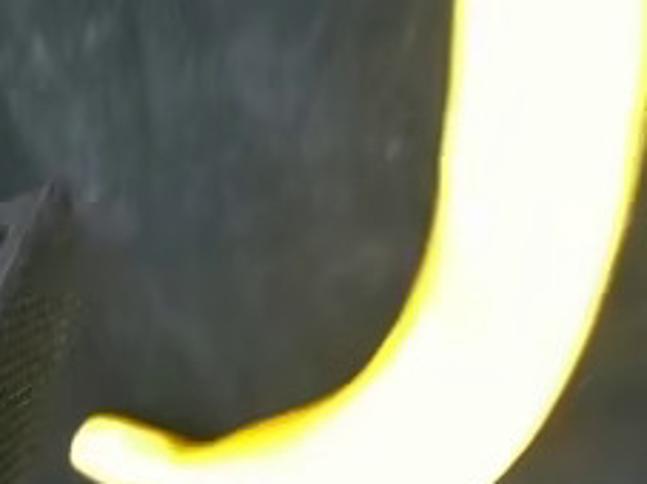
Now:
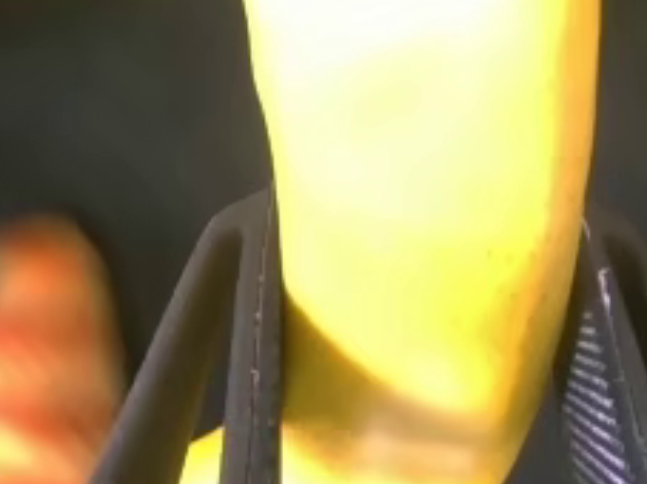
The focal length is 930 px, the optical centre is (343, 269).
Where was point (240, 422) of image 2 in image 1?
on the gripper
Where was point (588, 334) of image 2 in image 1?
on the gripper
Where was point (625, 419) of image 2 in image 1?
on the gripper
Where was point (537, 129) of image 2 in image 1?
moved
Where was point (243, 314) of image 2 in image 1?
on the gripper
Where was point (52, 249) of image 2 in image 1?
out of view
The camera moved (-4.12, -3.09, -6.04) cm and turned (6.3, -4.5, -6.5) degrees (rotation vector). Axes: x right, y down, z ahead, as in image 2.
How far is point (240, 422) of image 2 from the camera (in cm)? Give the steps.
In image 1: it moves with the camera, so can't triangulate
Depth: about 9.2 cm
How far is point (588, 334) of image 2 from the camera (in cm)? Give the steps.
In image 1: it moves with the camera, so can't triangulate
Depth: about 10.9 cm
